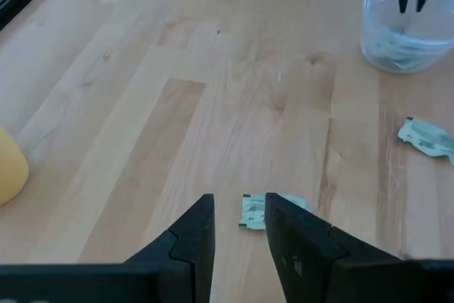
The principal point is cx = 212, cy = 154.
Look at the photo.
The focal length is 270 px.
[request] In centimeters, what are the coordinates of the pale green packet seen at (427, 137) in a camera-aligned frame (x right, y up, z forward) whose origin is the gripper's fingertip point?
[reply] 19.3, 3.5, 14.4
